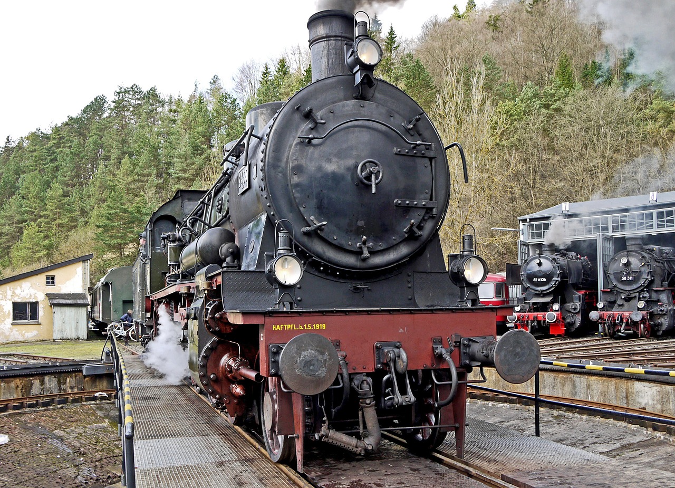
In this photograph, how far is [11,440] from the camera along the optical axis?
8.24 metres

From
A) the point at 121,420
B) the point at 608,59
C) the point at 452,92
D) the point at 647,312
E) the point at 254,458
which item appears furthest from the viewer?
the point at 608,59

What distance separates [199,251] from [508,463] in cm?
358

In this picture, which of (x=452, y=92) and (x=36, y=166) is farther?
(x=36, y=166)

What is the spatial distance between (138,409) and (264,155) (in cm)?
397

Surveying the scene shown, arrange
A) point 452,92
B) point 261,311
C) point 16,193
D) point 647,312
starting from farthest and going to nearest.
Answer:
point 16,193, point 452,92, point 647,312, point 261,311

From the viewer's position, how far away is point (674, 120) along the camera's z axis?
2723cm

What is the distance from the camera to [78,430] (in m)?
8.99

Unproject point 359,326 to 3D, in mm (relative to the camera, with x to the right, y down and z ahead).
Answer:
(177, 655, 4508)

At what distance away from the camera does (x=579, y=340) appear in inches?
651

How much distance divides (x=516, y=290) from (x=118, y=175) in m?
32.4

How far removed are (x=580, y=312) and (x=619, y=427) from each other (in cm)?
1125

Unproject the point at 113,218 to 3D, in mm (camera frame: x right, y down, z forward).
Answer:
(-14037, -1583, 35625)

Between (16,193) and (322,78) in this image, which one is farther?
(16,193)

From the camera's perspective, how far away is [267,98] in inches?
1457

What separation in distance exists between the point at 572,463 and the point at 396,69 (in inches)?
1277

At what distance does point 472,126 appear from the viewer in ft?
75.6

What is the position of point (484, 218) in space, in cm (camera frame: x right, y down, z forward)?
(711, -125, 2756)

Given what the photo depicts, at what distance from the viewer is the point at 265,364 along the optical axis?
4.21m

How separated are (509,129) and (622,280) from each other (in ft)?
55.2

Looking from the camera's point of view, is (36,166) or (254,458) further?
(36,166)

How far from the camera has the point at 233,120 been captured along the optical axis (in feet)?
135

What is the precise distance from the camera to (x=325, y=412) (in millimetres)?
4512
